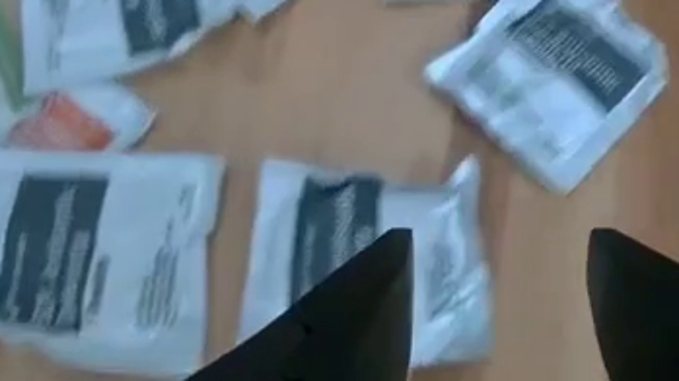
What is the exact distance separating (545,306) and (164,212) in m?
0.094

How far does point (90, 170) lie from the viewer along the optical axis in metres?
0.165

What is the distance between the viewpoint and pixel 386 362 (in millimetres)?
82

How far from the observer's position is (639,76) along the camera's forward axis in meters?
0.161

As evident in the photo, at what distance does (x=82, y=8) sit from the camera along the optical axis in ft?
0.596

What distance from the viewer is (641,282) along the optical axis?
7.8 centimetres

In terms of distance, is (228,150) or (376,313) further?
(228,150)

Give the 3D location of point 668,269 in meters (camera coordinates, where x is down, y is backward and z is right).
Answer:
(0.011, -0.081, 0.045)

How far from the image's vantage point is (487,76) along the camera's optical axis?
0.164 metres

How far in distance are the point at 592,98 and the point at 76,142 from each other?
0.437 feet

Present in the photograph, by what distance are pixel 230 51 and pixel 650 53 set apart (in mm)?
117

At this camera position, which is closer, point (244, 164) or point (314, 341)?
point (314, 341)

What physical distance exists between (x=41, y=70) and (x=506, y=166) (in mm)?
124

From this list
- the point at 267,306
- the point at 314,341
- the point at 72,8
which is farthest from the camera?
the point at 72,8

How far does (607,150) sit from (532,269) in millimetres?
39

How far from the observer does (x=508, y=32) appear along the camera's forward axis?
16.8 centimetres

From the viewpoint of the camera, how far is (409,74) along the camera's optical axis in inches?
6.64

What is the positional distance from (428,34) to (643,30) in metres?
0.062

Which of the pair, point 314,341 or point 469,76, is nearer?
point 314,341

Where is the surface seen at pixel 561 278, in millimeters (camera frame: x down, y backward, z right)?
(22, -147, 54)

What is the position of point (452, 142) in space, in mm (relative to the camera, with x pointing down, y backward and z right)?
(-12, -161, 30)

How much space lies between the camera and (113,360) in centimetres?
15.2

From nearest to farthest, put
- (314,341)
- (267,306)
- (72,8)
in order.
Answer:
(314,341) < (267,306) < (72,8)
